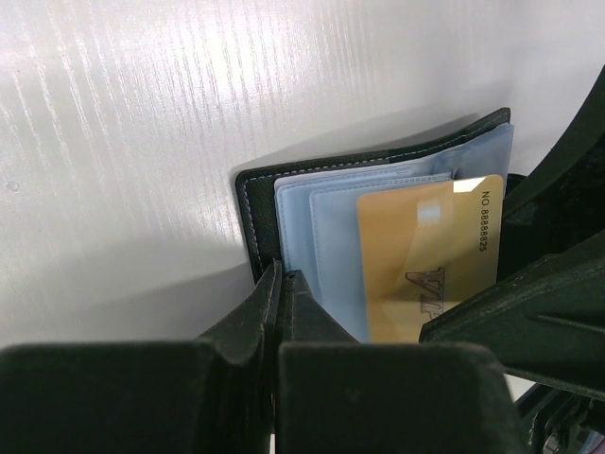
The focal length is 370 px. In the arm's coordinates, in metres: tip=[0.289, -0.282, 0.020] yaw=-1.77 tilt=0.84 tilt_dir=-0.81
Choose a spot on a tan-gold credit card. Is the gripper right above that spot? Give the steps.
Tan-gold credit card: pixel (429, 235)
Spot straight below the gripper: (282, 274)
Offset right in the picture ≈ 0.045 m
Offset up in the picture ≈ 0.018 m
Picture right, in the arm's axes = (cos(yaw), sin(yaw)) = (cos(-1.77), sin(-1.77)) = (-0.198, -0.980)
Picture up, in the arm's axes = (-sin(yaw), cos(yaw)) = (0.980, -0.198)
Move = offset right · picture right + offset up · picture up = 0.045 · (-0.198, -0.980) + 0.018 · (0.980, -0.198) = (0.009, -0.048) m
Goal = tip + move = (0.289, -0.282) + (0.009, -0.048) = (0.298, -0.330) m
Length of the move = √(0.009² + (-0.048)²) = 0.049 m
Lined up (within 0.02 m)? 0.049 ≥ 0.02, so no
